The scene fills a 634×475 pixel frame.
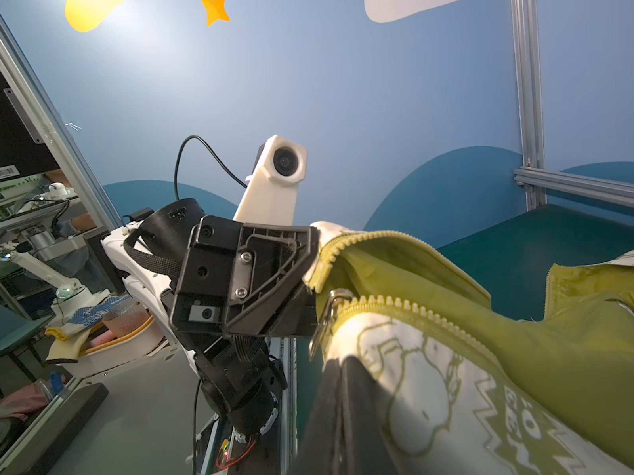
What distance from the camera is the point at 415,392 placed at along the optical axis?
0.09 meters

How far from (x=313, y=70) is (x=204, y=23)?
23.1cm

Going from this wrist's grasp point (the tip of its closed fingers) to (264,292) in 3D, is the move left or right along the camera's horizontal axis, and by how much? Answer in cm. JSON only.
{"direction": "left", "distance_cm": 3.5}

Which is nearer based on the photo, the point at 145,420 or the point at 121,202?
the point at 145,420

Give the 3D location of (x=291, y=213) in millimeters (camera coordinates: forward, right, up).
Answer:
(213, -20, 19)

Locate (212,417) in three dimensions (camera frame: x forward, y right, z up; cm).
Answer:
(48.4, -17.4, -28.0)

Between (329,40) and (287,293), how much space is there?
23.08 inches

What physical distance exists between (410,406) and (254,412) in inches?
14.85

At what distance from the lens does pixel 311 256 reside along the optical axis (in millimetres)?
145

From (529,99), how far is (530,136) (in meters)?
0.09

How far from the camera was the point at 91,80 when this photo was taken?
1.793 feet

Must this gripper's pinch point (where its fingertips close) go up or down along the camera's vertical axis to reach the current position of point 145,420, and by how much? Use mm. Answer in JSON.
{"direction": "down", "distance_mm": 265}

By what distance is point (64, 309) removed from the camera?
101.9 cm

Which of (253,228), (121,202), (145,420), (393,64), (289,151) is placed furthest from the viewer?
(121,202)

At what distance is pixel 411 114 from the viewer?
61.4 cm

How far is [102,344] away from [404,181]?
83.0cm

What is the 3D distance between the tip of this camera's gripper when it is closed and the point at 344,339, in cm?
1.1

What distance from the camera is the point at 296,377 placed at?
48.5 centimetres

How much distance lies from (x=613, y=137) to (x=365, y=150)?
0.50 metres

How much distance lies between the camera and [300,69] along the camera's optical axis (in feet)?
1.85

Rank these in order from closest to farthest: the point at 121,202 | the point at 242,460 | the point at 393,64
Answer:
the point at 242,460, the point at 393,64, the point at 121,202

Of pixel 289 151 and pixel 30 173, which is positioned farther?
pixel 30 173

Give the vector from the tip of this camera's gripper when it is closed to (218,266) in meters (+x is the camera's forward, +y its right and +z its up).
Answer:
(0.081, -0.069, 0.027)

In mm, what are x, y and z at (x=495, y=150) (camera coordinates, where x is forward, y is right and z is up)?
(659, 474, 216)

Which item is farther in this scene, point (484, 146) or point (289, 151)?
point (484, 146)

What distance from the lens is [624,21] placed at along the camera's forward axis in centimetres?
39.4

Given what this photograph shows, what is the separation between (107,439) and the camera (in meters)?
0.53
